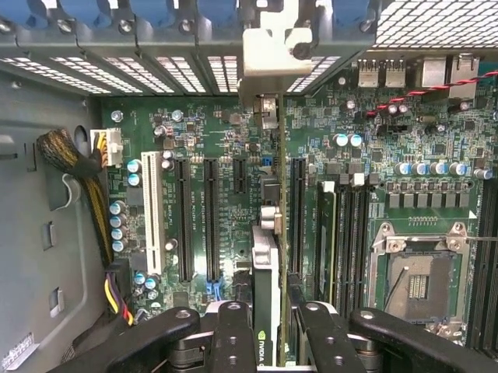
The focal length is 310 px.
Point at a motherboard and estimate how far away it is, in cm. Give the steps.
Pixel: (384, 186)
Opposite edges: (108, 184), (480, 213)
Span in pixels = sqrt((480 - 108)^2 + (213 - 184)^2) = 373 px
Actual span: about 27.8 cm
Depth = focal length * actual span / span in pixels = 310 * 27.8 / 373 = 23.1 cm
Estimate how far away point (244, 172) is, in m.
0.213
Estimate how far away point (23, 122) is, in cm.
14.6
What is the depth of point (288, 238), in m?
0.227
